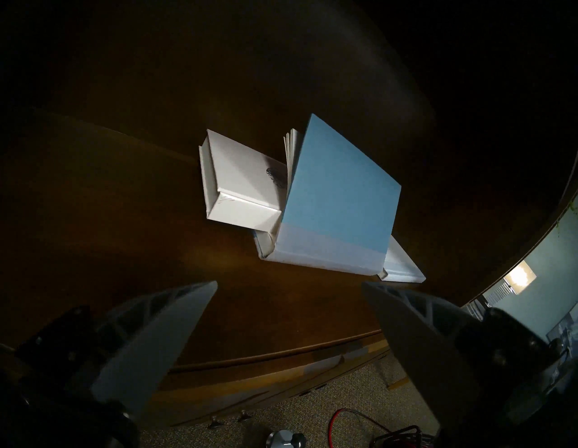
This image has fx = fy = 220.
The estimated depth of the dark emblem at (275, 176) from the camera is 0.309m.
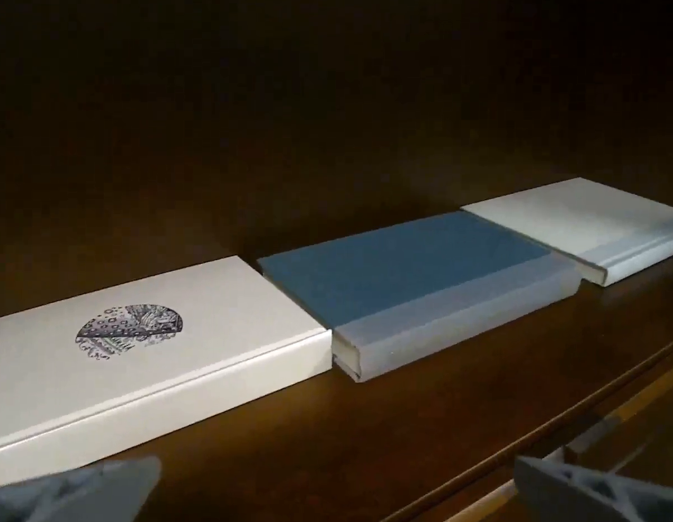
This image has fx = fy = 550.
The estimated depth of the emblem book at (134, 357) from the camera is 0.341m.
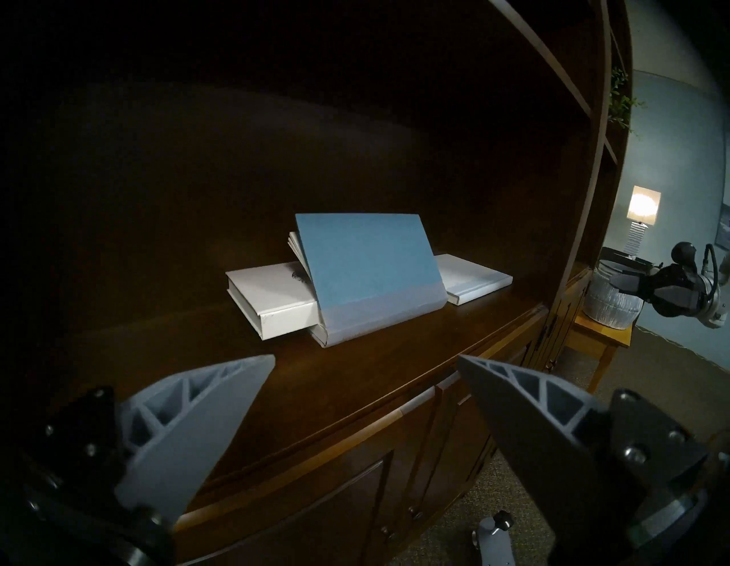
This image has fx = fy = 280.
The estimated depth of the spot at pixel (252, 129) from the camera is 0.361m.
